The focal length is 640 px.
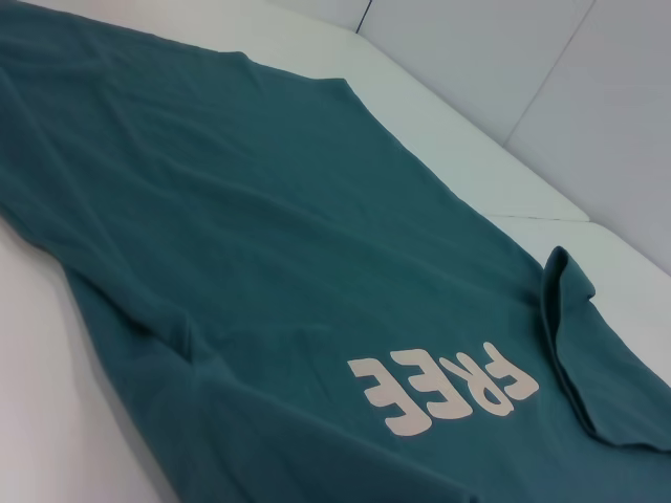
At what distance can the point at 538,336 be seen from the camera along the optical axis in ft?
1.626

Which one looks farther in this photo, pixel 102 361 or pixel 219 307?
pixel 219 307

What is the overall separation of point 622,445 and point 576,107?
0.621 metres

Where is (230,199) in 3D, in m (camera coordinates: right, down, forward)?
(-0.070, -0.040, 0.455)

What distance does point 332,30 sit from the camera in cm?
111.9

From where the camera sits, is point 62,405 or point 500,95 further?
point 500,95

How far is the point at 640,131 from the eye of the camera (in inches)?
33.68

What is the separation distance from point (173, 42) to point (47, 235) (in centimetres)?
40.6

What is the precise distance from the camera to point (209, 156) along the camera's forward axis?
498mm

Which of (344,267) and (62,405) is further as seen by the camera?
(344,267)

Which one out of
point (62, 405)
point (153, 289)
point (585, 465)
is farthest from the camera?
point (585, 465)

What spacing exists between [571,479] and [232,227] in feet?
0.840

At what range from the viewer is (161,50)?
2.083ft

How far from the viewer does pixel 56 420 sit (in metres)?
0.251

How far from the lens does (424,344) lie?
0.412 metres

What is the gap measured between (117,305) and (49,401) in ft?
0.206

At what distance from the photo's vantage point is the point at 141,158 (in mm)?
446

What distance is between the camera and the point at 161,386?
0.887ft

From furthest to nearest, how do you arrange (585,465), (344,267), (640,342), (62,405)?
(640,342)
(344,267)
(585,465)
(62,405)

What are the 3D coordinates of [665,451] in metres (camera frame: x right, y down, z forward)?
(0.227, 0.132, 0.434)

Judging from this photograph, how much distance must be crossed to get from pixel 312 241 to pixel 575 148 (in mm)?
603

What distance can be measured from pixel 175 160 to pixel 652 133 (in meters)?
0.661

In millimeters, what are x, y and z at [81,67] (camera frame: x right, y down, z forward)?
(-198, -151, 515)
